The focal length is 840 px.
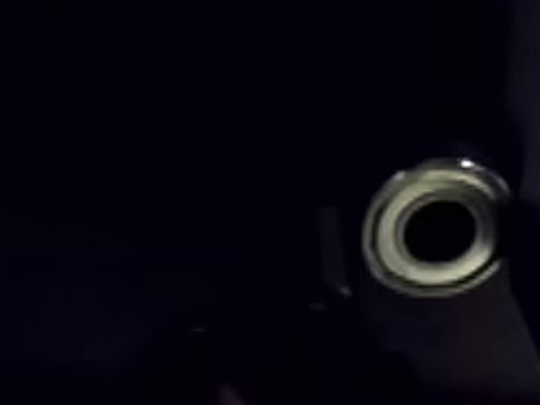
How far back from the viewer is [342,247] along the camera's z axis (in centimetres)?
15.7

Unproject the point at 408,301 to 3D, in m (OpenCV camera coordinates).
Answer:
(0.031, 0.023, 0.189)

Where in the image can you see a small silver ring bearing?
(436, 227)

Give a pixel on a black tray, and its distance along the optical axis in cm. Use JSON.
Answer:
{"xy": [66, 107], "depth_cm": 16.0}

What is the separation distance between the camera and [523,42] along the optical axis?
0.16 metres

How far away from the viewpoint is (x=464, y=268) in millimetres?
178

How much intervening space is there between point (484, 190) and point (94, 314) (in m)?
0.09

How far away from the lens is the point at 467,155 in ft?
0.55

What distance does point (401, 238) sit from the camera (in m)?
0.17

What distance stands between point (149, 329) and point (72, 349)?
19 millimetres

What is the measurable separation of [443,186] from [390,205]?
0.038ft

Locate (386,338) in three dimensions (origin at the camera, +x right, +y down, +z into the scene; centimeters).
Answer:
(2.7, 3.2, 19.3)

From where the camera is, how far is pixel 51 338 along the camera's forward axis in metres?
0.19

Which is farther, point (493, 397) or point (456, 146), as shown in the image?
point (493, 397)

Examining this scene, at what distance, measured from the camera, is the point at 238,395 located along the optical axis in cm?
12.8

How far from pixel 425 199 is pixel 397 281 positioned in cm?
2.0

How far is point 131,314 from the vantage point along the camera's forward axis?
0.18 meters
